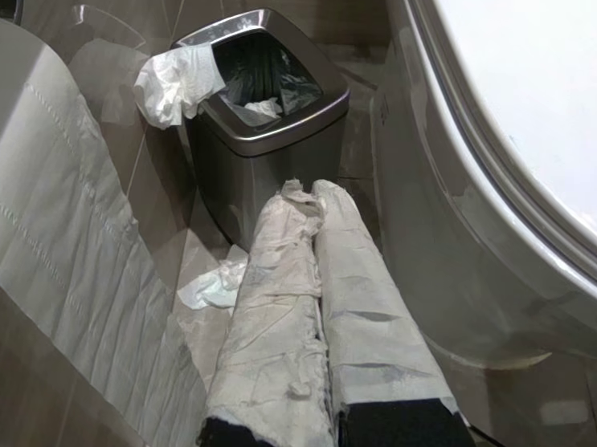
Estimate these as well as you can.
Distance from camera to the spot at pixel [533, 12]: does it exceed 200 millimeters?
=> Yes.
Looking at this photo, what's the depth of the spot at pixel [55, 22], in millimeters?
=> 377 millimeters.
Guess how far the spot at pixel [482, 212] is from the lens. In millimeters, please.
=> 425 millimeters.
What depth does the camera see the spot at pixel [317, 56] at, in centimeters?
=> 70.1 centimeters.
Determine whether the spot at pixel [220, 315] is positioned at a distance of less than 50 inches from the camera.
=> Yes.
